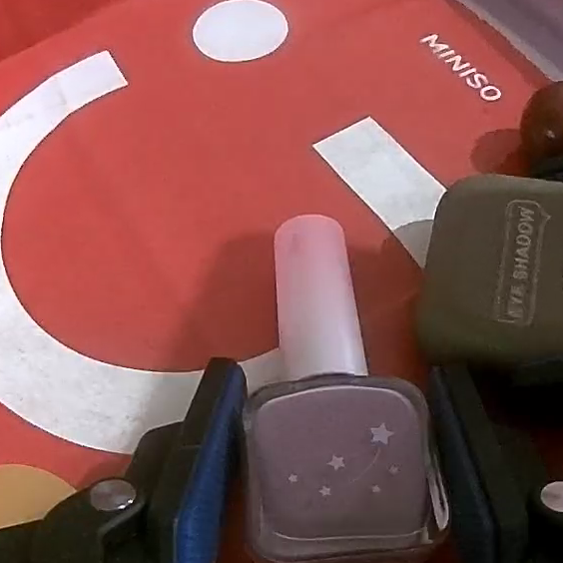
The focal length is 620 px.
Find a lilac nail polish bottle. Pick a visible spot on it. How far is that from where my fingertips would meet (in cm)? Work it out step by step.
Where the fingertips would meet: at (332, 382), depth: about 13.1 cm
Lilac nail polish bottle: at (340, 469), depth: about 9.7 cm
Forward = object depth - fingertip depth = 9.7 - 13.1 = -3.4 cm
Right of the fingertips: about 0.1 cm
Down from the fingertips: about 0.7 cm
Straight-line distance = sqrt(forward^2 + right^2 + down^2) = sqrt((-3.4)^2 + 0.1^2 + 0.7^2) = 3.5 cm
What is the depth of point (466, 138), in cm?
17.7
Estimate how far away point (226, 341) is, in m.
0.135
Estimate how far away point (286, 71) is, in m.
0.189
